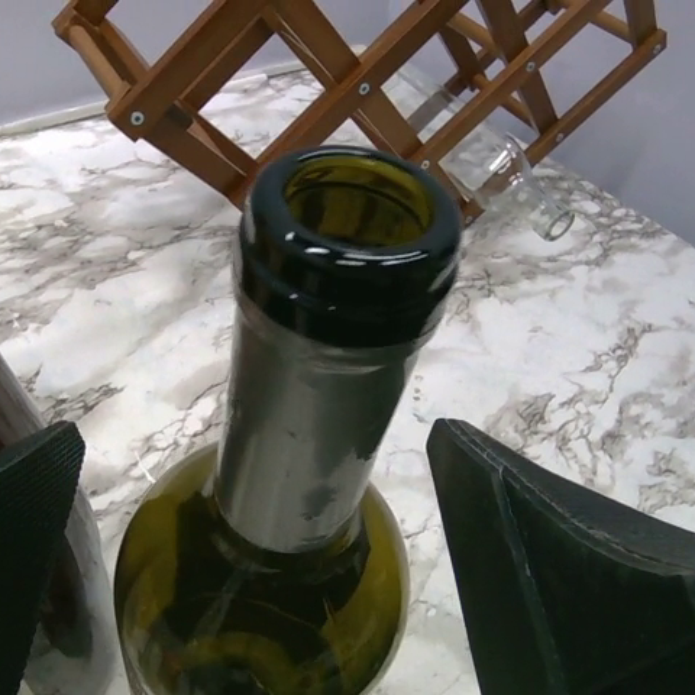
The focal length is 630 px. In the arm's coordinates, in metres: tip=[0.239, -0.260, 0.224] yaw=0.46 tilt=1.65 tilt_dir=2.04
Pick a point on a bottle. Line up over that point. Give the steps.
Bottle: pixel (259, 582)
Going straight down, the gripper lands: below the picture
Gap right in the picture ≈ 0.001 m
Gap up in the picture ≈ -0.035 m (as if seen from straight overhead; perspective puts the point's pixel above the landing spot)
Picture right, in the arm's axes = (cos(yaw), sin(yaw)) = (cos(0.46), sin(0.46)) = (0.896, 0.444)
Picture up, in the arm's axes = (-sin(yaw), cos(yaw)) = (-0.444, 0.896)
Move = gap right × picture right + gap up × picture up = 0.001 × (0.896, 0.444) + (-0.035) × (-0.444, 0.896) = (0.016, -0.031) m
Goal = tip + move = (0.239, -0.260) + (0.016, -0.031) = (0.255, -0.291) m
Distance to move = √(0.016² + (-0.031)²) = 0.035 m
Lined up already (within 0.02 m)? 0.035 ≥ 0.02, so no
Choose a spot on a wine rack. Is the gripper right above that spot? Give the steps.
Wine rack: pixel (162, 93)
Going straight down, the gripper lands: below the picture
Gap right in the picture ≈ -0.055 m
Gap up in the picture ≈ 0.256 m
Picture right, in the arm's axes = (cos(yaw), sin(yaw)) = (cos(0.46), sin(0.46)) = (0.896, 0.444)
Picture up, in the arm's axes = (-sin(yaw), cos(yaw)) = (-0.444, 0.896)
Move = gap right × picture right + gap up × picture up = -0.055 × (0.896, 0.444) + 0.256 × (-0.444, 0.896) = (-0.163, 0.205) m
Goal = tip + move = (0.239, -0.260) + (-0.163, 0.205) = (0.076, -0.055) m
Distance to move = √((-0.163)² + 0.205²) = 0.262 m
Lined up (within 0.02 m)? 0.262 ≥ 0.02, so no
